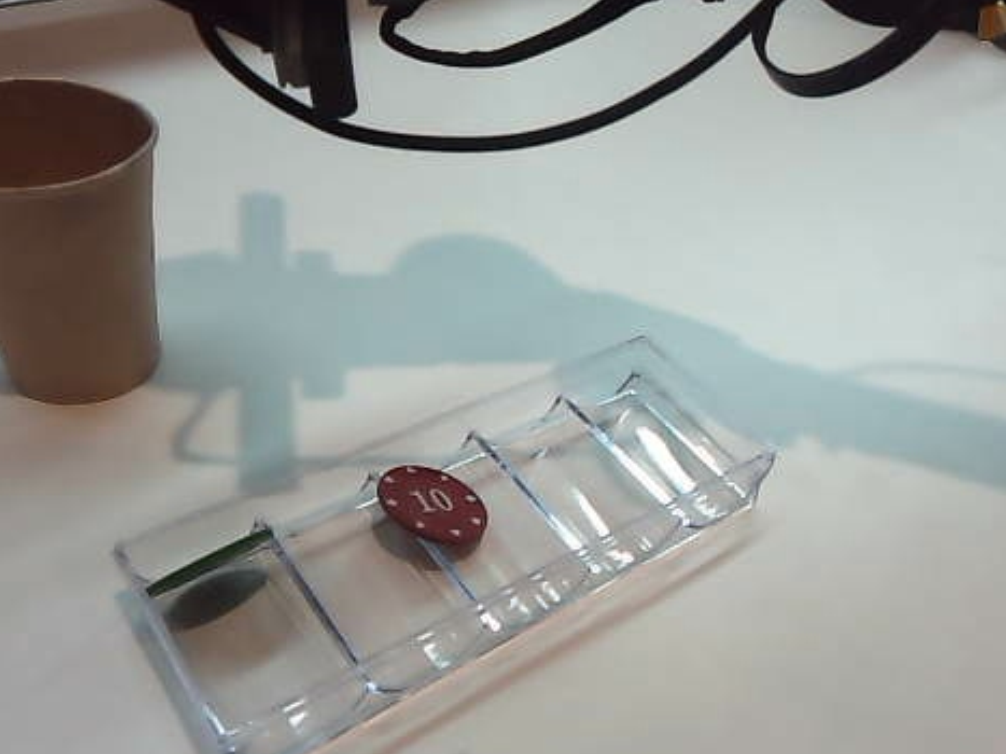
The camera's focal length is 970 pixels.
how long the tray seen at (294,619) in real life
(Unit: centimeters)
22.4 cm.
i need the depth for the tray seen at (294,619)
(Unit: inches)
11.7 in.
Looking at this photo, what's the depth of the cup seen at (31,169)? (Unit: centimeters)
33.9 cm.
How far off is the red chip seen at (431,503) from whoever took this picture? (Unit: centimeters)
32.9 cm.
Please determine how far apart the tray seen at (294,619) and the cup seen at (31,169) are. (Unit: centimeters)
18.4 cm.
